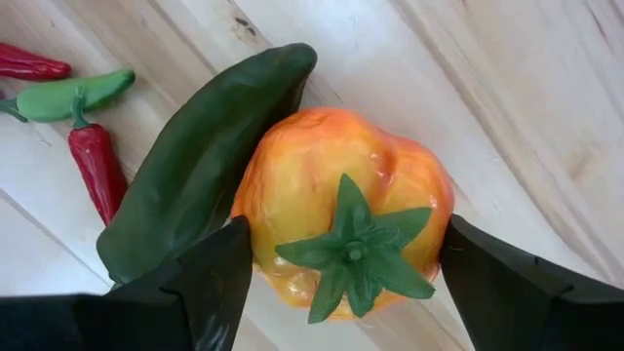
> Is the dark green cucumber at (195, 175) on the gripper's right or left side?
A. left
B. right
A
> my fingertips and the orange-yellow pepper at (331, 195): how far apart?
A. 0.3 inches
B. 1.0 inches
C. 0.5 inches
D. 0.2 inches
B
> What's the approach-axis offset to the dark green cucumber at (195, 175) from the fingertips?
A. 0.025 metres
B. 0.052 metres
A
